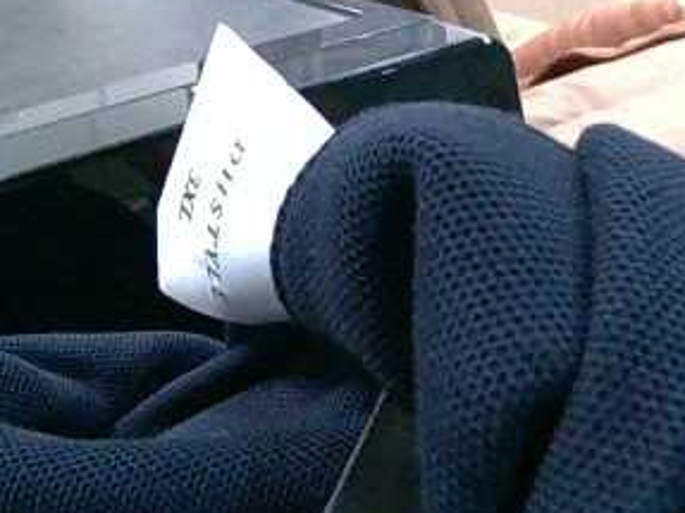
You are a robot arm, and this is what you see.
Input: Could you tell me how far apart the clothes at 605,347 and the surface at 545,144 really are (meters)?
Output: The distance is about 0.021m.
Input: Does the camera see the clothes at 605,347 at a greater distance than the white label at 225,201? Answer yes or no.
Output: No
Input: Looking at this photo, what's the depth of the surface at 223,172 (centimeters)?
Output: It's roughly 11.2cm from the lens.
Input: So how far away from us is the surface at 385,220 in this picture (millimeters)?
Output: It's roughly 76mm from the lens.
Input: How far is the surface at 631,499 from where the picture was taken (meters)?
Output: It's about 0.062m away.
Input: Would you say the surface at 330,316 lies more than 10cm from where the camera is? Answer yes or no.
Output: No
